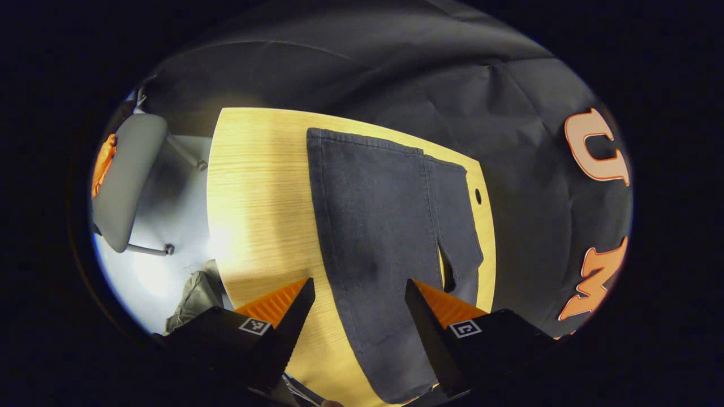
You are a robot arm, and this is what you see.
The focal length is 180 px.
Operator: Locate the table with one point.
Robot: (254, 187)
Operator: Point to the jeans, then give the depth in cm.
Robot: (384, 225), 24.3 cm
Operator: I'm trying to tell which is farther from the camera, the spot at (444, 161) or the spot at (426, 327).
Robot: the spot at (444, 161)
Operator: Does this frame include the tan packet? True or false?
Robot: false
